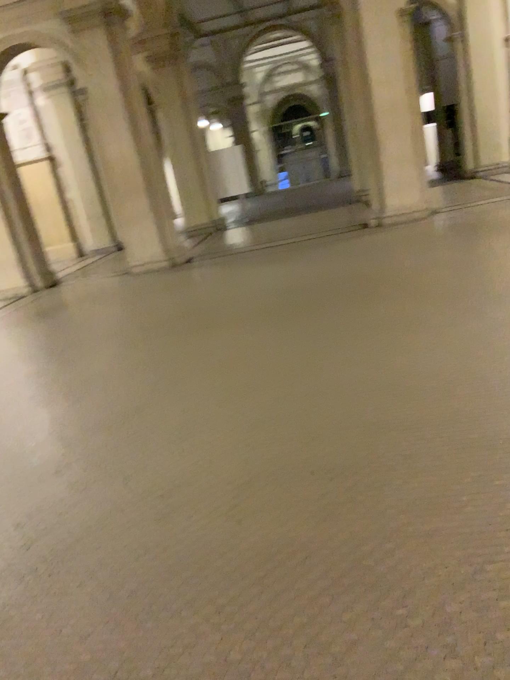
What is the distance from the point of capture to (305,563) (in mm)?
2037

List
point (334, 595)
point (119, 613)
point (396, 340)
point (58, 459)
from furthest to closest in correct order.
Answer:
point (396, 340), point (58, 459), point (119, 613), point (334, 595)

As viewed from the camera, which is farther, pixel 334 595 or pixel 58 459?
pixel 58 459

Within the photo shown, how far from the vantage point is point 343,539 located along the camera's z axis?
212 centimetres

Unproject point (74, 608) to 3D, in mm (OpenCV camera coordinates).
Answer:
(-658, 1011, 2076)

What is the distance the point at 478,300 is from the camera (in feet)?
14.5

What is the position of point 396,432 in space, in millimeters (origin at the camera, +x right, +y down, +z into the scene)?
(702, 496, 2795)

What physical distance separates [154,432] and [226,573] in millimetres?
1444

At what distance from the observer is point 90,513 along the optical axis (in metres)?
2.70

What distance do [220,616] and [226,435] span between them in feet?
4.41

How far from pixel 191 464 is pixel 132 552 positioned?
0.67 metres

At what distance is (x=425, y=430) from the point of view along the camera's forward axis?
2.75m

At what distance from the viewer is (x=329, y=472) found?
2.58 metres

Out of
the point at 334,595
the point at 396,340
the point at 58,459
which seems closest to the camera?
the point at 334,595

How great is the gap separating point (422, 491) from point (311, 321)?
2631mm

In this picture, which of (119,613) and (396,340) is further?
(396,340)

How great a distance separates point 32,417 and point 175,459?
1.61m

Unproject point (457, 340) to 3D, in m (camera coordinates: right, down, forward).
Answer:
(1.35, 0.05, 3.76)

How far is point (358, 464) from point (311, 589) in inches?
30.9

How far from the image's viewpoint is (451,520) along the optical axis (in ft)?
6.84

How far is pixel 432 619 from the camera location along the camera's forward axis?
169cm

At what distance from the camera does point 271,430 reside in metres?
3.12
